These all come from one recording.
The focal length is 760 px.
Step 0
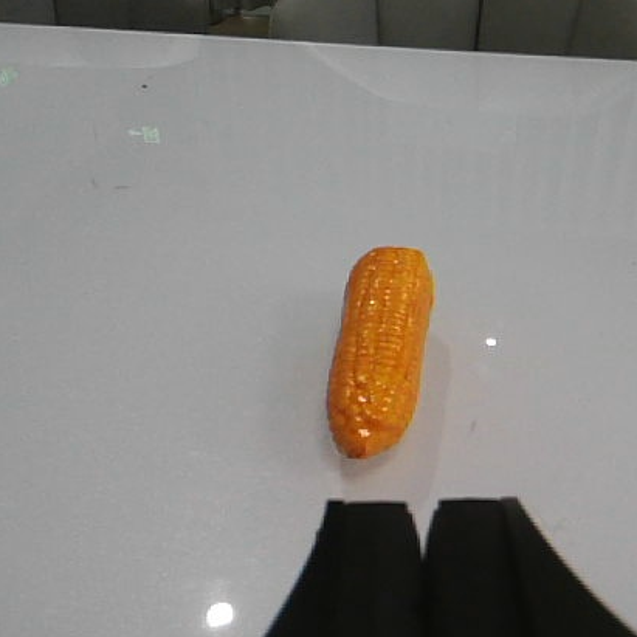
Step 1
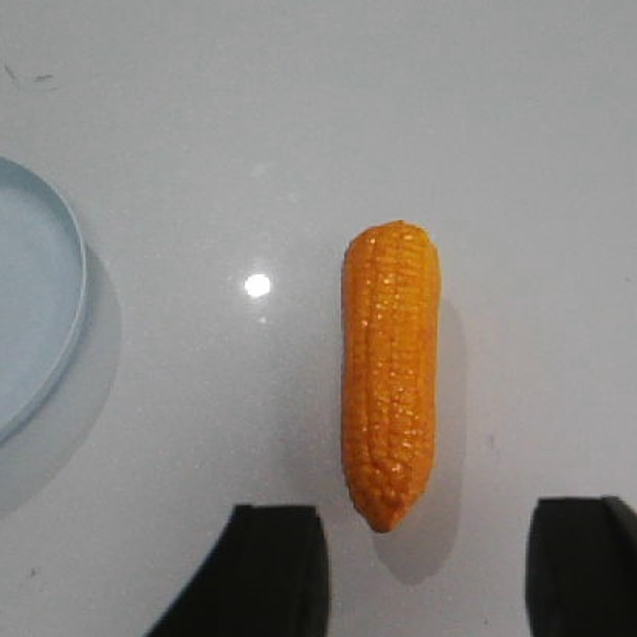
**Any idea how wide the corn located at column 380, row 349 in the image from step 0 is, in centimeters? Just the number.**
4.0

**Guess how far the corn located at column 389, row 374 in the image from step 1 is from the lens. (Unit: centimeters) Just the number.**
30.9

